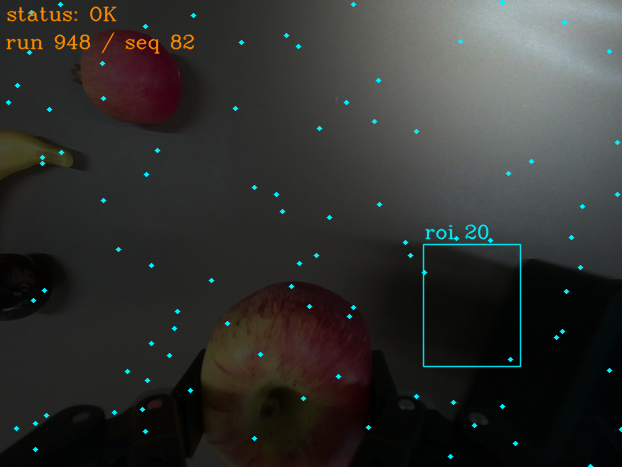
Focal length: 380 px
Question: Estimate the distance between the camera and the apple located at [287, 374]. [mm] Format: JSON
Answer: {"answer_mm": 123}

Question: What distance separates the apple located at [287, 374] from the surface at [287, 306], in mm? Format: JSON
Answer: {"answer_mm": 22}

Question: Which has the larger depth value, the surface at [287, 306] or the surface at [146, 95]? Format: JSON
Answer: {"answer": "surface at [146, 95]"}

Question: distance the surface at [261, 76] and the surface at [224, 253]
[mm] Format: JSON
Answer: {"answer_mm": 176}

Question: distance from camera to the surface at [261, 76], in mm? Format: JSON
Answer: {"answer_mm": 360}

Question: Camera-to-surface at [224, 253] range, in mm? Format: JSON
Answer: {"answer_mm": 377}

